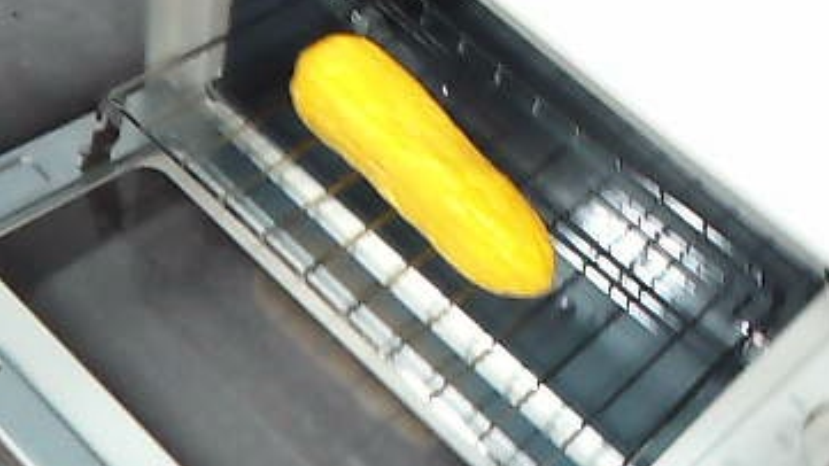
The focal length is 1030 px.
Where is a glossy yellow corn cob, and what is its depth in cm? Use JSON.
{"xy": [368, 109], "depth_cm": 39.0}
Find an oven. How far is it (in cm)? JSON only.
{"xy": [807, 350], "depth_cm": 30.4}
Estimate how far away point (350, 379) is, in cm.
46.7
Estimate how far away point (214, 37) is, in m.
0.45
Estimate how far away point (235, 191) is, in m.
0.49
